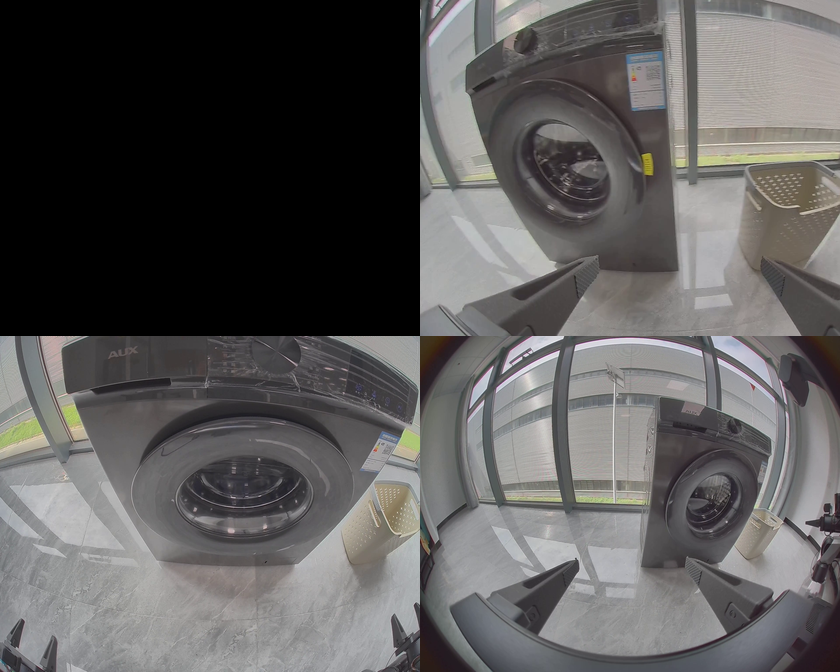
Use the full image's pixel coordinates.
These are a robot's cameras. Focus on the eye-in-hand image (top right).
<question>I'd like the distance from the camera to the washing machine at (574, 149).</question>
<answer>46.0 centimeters</answer>
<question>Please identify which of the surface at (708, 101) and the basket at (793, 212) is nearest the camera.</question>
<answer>the basket at (793, 212)</answer>
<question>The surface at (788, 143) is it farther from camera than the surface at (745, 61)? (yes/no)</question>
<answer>yes</answer>
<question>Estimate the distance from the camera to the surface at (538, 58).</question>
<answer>33.3 centimeters</answer>
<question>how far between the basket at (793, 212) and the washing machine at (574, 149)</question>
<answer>61.9 centimeters</answer>
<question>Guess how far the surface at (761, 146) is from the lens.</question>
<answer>100.2 centimeters</answer>
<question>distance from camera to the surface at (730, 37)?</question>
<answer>72.1 centimeters</answer>
